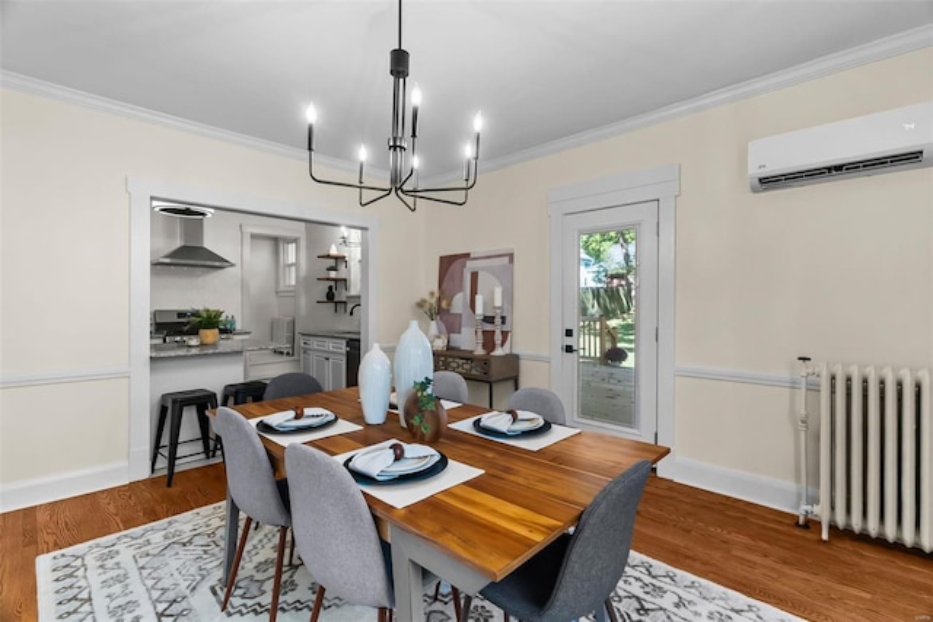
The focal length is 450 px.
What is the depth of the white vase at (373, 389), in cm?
195.4
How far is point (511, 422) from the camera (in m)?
1.85
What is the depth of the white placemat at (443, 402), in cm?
240.2
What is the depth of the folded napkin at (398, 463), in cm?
141.0
